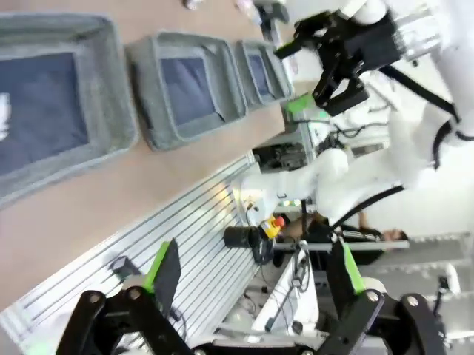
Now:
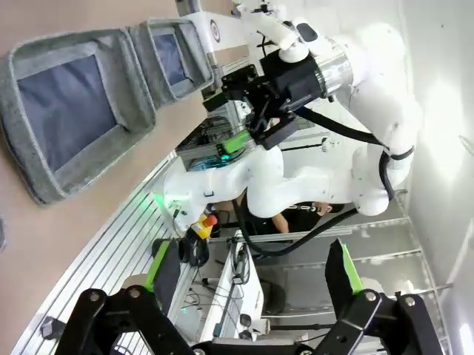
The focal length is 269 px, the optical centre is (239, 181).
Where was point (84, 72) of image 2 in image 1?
[194, 68]
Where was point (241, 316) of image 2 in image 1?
[294, 322]
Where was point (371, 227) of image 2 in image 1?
[433, 268]
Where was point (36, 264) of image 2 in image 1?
[140, 190]
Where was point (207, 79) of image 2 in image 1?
[286, 95]
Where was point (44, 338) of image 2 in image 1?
[113, 271]
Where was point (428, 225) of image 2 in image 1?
out of view
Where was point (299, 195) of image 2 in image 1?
[359, 195]
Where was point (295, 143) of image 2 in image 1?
hidden
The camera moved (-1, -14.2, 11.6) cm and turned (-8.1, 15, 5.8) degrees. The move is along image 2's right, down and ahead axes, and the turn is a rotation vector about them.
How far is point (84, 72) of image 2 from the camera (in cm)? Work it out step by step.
Same point in image 1: (194, 68)
Lens distortion: too large to triangulate
Estimated depth ~ 41.0 cm
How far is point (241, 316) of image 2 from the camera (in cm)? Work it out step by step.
Same point in image 1: (294, 322)
Lens distortion: too large to triangulate
Estimated depth ~ 115.0 cm
